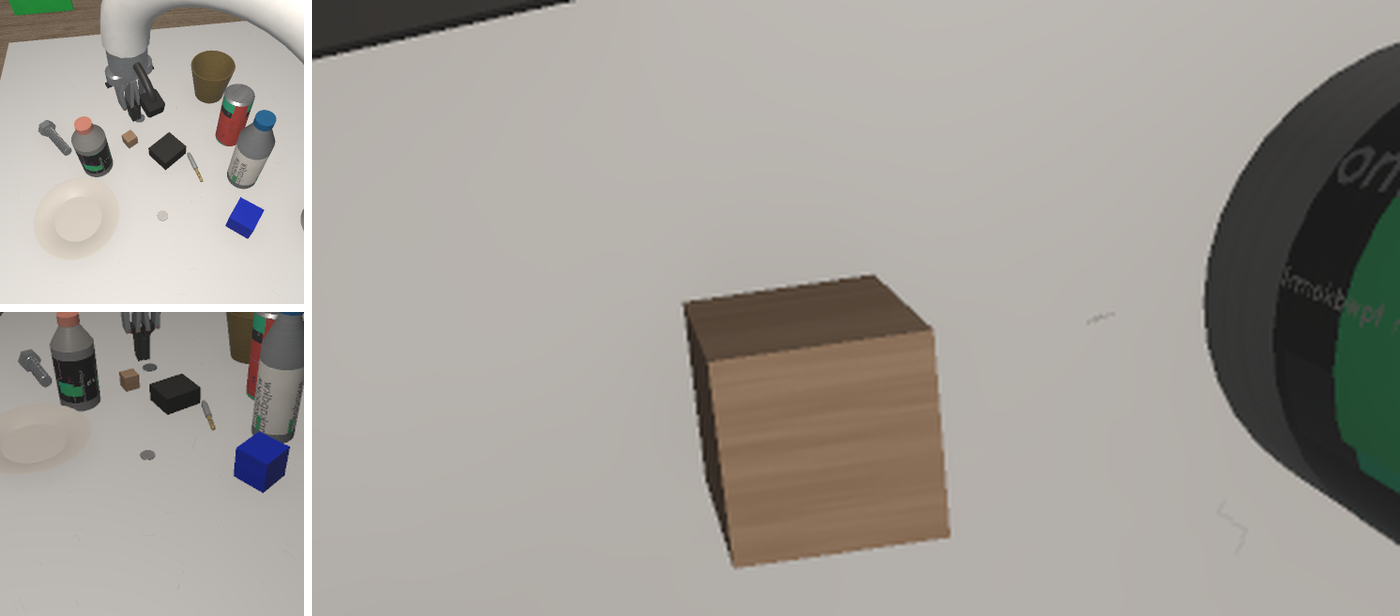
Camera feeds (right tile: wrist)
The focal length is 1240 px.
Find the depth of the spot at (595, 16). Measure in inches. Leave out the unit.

5.4

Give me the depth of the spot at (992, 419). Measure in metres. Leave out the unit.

0.163

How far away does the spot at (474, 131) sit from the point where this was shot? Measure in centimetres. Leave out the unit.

13.7

